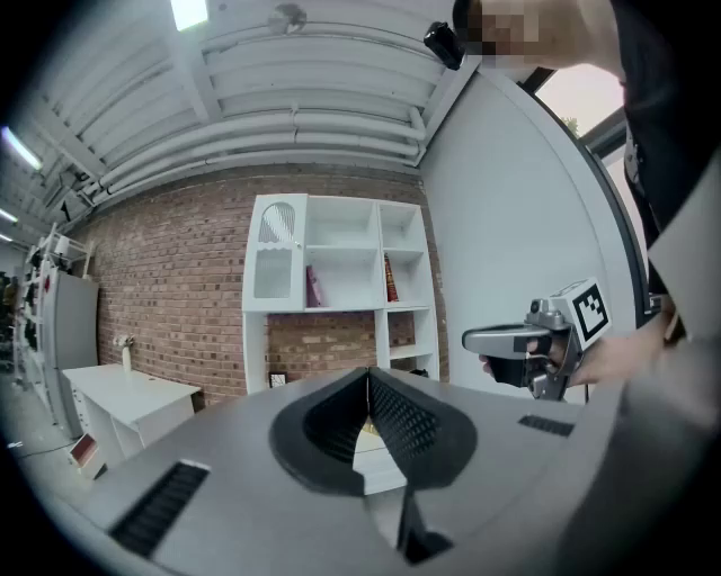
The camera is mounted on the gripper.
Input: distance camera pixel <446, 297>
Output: roughly 49.6 inches
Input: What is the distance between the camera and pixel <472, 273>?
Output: roughly 39.7 inches
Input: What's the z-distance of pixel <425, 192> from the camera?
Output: roughly 57.6 inches
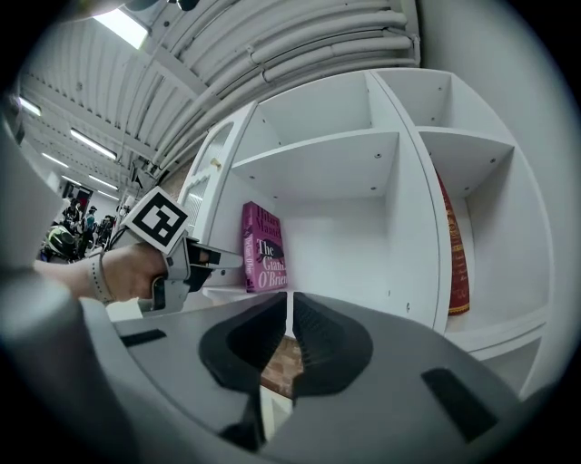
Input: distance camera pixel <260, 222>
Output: roughly 15.2 inches
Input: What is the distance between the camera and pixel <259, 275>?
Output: roughly 12.6 inches
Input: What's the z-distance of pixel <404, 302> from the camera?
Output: roughly 6.6 inches
